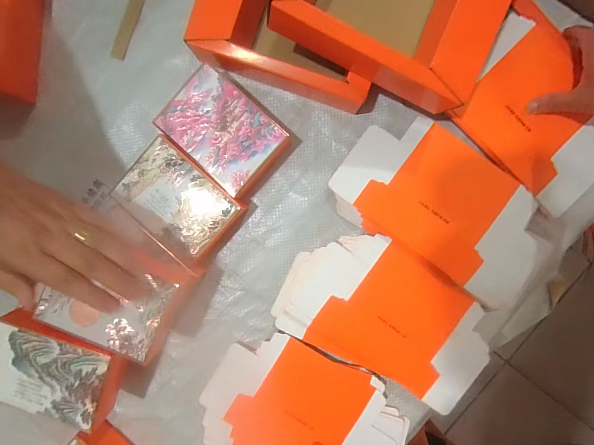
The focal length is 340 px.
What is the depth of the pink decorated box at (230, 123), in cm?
40.6
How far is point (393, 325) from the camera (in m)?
0.417
